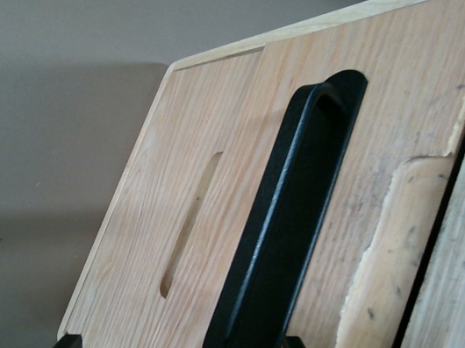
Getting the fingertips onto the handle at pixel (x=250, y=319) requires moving 34 millimeters to the right, 3 millimeters up and 2 millimeters back.
